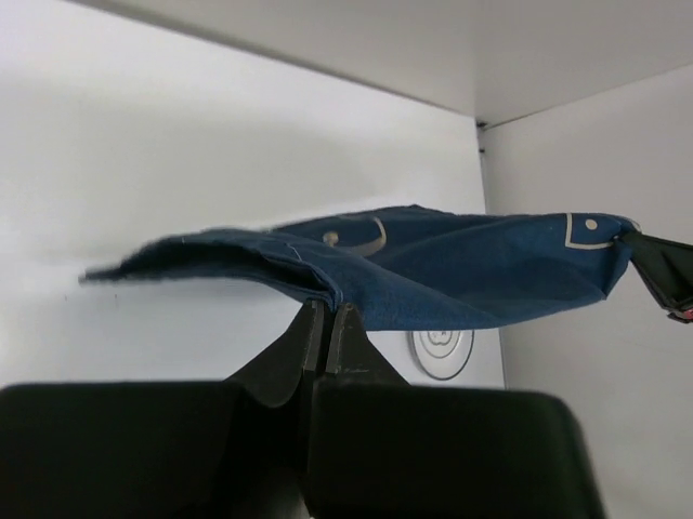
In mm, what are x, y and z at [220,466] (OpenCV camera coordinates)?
(-12, 20, 41)

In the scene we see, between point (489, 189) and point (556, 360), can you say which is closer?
point (556, 360)

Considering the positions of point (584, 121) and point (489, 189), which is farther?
point (489, 189)

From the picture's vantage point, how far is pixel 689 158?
71.1 centimetres

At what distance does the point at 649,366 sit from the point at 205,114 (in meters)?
0.852

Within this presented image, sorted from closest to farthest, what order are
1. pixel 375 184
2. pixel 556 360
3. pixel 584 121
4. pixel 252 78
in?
pixel 252 78 < pixel 375 184 < pixel 584 121 < pixel 556 360

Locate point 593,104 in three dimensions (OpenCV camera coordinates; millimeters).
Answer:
(481, -310, 818)

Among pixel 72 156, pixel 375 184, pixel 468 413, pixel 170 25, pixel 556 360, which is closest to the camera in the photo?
pixel 468 413

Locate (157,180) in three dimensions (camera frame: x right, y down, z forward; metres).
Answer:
(-0.214, -0.095, 0.480)

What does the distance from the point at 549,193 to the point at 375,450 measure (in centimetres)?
97.1

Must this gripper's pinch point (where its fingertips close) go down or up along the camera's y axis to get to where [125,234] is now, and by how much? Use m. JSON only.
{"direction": "up", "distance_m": 0.048}

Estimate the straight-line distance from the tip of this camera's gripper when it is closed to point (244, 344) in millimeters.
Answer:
409

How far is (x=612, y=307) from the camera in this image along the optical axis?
80.8 cm

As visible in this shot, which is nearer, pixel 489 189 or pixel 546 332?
pixel 546 332

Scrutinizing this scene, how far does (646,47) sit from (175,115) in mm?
682

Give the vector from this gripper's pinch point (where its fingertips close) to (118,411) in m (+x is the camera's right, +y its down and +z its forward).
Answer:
(-0.012, -0.005, -0.117)

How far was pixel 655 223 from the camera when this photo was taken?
75.0 centimetres

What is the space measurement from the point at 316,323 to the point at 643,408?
2.943 feet

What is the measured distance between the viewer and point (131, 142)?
0.465 meters

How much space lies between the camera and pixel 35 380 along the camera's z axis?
0.393 m

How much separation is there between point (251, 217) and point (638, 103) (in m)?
0.724

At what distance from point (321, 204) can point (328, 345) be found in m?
0.535

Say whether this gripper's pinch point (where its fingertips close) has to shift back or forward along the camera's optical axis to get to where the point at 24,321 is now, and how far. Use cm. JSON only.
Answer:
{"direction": "forward", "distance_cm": 24.2}

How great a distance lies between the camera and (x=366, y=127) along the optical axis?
70.3 centimetres

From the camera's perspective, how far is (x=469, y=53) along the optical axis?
0.622 meters

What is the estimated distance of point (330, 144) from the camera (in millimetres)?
650

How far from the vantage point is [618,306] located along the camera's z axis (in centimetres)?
80.0
